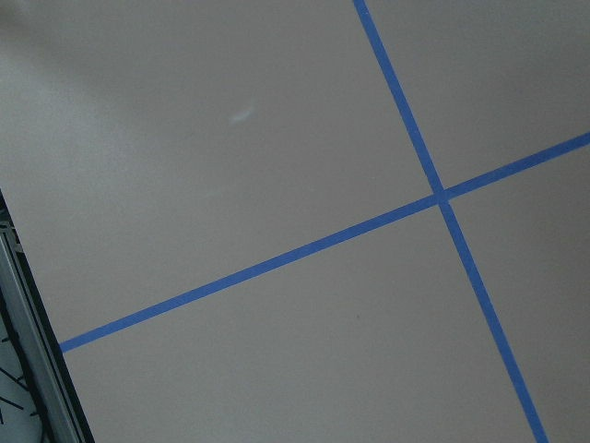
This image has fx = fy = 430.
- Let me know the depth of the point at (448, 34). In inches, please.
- 15.5 inches.
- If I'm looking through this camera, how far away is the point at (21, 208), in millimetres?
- 433 millimetres.
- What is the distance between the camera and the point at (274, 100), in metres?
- 0.409 metres.
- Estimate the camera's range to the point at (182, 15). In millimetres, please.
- 418 millimetres.
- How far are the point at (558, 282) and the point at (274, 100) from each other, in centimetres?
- 30.9 centimetres.
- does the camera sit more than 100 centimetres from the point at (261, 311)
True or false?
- False.
